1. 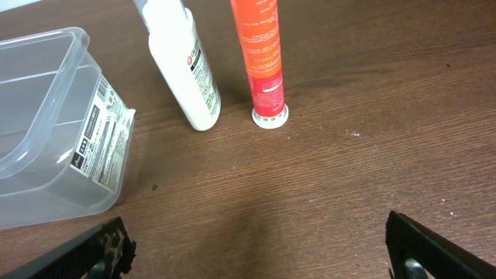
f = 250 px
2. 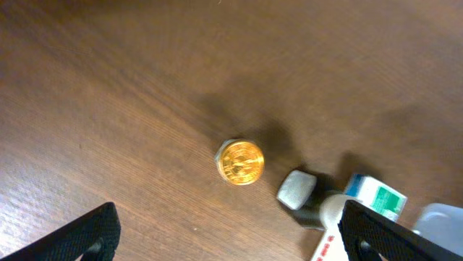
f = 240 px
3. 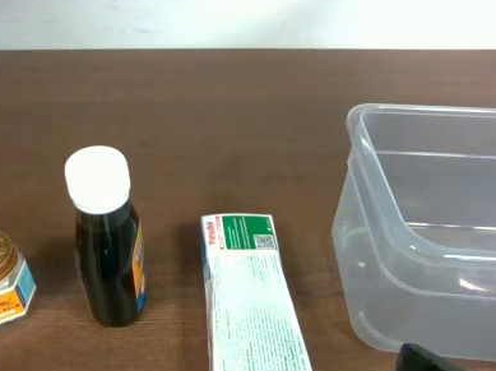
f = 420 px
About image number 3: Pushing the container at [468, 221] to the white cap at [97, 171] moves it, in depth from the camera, closer
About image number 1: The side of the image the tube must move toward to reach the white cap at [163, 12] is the left.
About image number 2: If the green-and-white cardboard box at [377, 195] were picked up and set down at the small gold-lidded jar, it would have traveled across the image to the left.
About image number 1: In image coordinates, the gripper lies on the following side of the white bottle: right.
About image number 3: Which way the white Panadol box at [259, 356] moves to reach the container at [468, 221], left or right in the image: right.
